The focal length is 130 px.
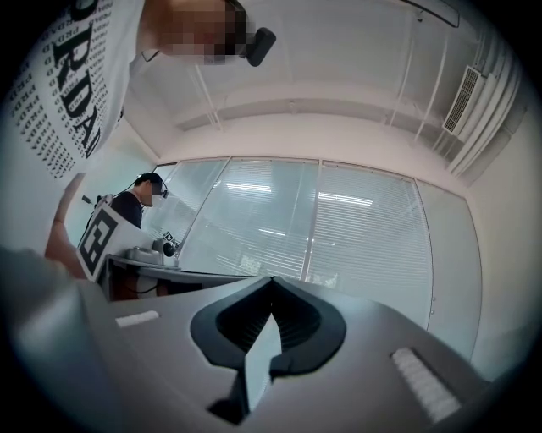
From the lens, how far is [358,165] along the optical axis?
1.215 m

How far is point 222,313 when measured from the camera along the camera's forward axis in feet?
0.217

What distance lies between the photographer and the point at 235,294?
80mm

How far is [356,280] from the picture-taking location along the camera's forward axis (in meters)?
0.793

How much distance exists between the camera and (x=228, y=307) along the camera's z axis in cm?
6.9

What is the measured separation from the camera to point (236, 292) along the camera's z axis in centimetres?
8.2

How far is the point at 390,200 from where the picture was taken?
0.958 m
